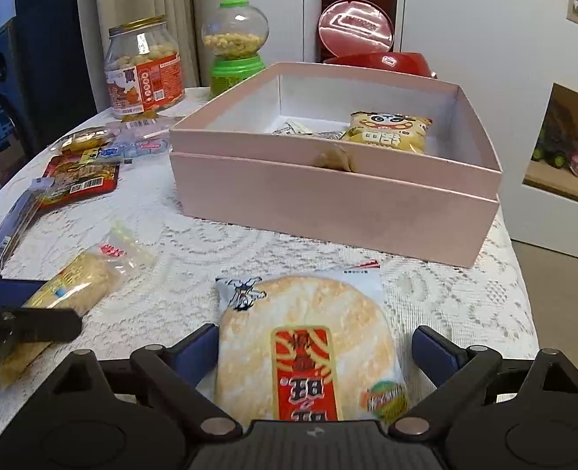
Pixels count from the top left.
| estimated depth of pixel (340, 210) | 7 inches |
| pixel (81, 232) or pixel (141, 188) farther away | Pixel (141, 188) |
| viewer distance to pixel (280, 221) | 8 inches |
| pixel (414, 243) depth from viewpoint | 7 inches |
